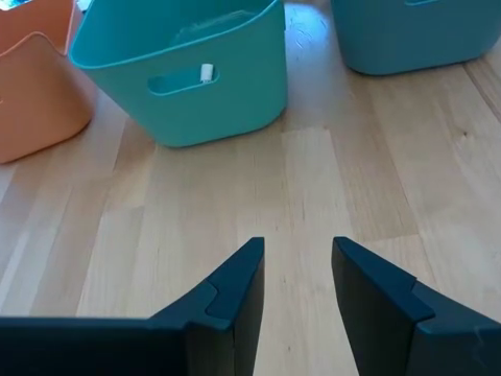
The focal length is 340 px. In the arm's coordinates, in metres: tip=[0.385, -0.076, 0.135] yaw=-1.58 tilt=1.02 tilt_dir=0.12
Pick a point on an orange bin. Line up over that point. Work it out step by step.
Orange bin: at (10, 95)
Where the gripper would land: (330, 352)
Offset right in the image ≈ -0.294 m
Offset up in the image ≈ 0.239 m
Image right, in the arm's axes = (cos(yaw), sin(yaw)) = (cos(-1.58), sin(-1.58)) = (-0.009, -1.000)
Image up, in the arm's axes = (-sin(yaw), cos(yaw)) = (1.000, -0.009)
Move = offset right × image right + offset up × image up = -0.294 × (-0.009, -1.000) + 0.239 × (1.000, -0.009) = (0.242, 0.292) m
Target = tip + move = (0.385, -0.076) + (0.242, 0.292) = (0.627, 0.216) m
Distance to move = √(0.242² + 0.292²) = 0.379 m
Lined up before the move (within 0.02 m)? 0.379 ≥ 0.02, so no
